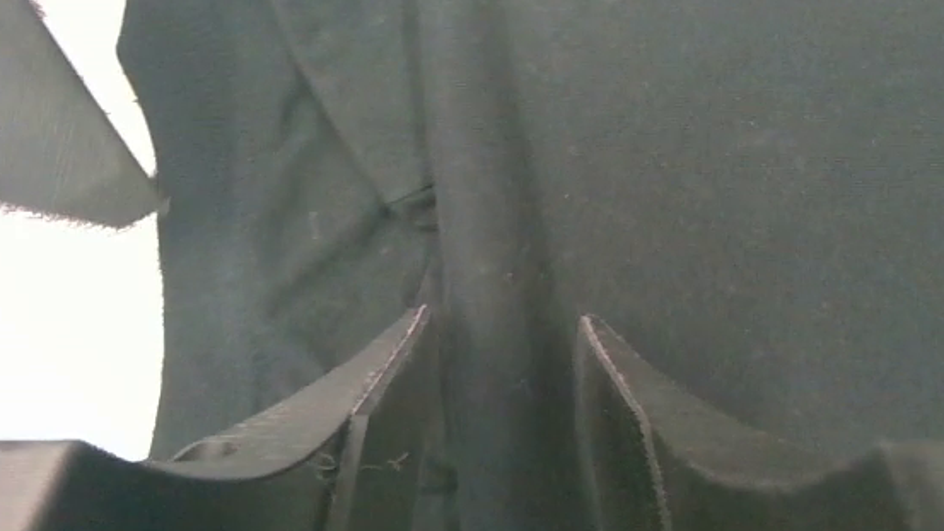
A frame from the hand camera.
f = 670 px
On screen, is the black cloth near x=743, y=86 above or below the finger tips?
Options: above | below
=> above
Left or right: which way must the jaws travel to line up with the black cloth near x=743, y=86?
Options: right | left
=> right
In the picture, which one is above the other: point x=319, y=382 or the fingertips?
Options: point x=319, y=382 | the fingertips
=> the fingertips
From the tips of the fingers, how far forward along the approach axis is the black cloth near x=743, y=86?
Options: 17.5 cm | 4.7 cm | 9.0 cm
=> 4.7 cm
